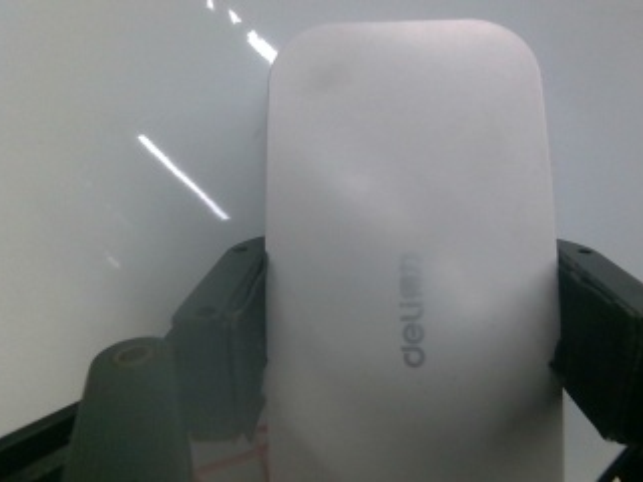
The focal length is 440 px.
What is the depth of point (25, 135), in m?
0.13
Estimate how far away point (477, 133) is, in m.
0.09
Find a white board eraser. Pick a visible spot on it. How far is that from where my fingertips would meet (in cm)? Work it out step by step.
Where the fingertips would meet: at (401, 266), depth ≈ 11.2 cm
White board eraser: at (412, 392), depth ≈ 8.5 cm
Forward = object depth - fingertip depth = 8.5 - 11.2 = -2.7 cm
Right of the fingertips ≈ 0.0 cm
Down from the fingertips ≈ 2.3 cm
Distance = √(forward² + right² + down²) = √((-2.7)² + 0.0² + 2.3²) = 3.5 cm
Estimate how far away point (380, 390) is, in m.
0.09
